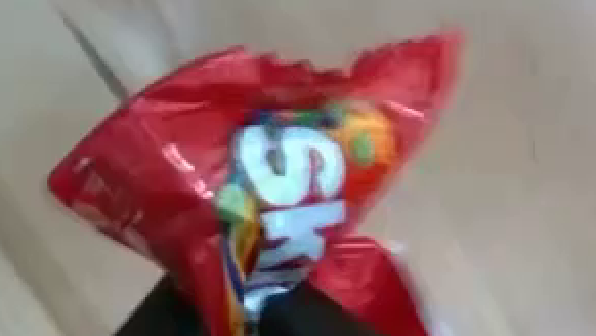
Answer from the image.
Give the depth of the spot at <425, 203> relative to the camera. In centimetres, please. 14.8 centimeters
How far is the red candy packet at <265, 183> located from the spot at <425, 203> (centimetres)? 6.7 centimeters
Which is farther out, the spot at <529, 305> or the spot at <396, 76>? the spot at <529, 305>
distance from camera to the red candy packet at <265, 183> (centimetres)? 8.9 centimeters
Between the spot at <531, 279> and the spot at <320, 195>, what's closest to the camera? the spot at <320, 195>
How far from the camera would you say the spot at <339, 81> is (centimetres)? 10.3 centimeters
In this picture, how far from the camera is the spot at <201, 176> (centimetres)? 8.7 centimeters
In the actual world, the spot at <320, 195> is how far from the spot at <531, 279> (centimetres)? 8.0 centimeters
